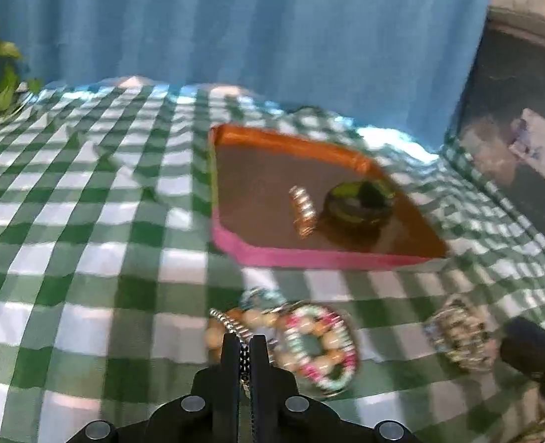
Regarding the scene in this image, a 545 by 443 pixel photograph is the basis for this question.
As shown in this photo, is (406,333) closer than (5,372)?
No

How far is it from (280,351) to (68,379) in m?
0.12

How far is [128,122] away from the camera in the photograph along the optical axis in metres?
0.39

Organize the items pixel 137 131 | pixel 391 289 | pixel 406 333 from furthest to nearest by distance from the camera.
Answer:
pixel 137 131 → pixel 391 289 → pixel 406 333

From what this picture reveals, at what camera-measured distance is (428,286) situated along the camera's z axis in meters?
0.26

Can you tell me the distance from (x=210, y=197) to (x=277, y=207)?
0.07 meters

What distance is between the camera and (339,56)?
53.3cm

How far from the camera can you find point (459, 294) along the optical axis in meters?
0.27

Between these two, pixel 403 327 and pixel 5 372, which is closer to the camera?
pixel 5 372

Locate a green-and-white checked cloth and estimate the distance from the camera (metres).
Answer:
(42, 234), 0.190 metres

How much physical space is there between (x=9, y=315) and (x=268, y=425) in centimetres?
17.6

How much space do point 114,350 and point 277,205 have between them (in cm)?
20.9

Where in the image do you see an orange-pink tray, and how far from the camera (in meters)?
(290, 256), 0.229 meters

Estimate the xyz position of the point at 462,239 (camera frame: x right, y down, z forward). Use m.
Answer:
(0.264, 0.016, 0.365)

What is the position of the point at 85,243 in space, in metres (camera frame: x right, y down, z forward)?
(-0.137, 0.013, 0.195)

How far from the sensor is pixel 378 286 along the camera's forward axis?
24.3cm

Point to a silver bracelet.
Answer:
(303, 208)

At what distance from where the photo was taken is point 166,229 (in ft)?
0.75

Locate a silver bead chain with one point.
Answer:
(226,322)

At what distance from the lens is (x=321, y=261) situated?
239mm

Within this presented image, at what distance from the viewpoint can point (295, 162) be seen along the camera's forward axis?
0.41m

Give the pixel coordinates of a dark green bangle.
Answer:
[357,204]
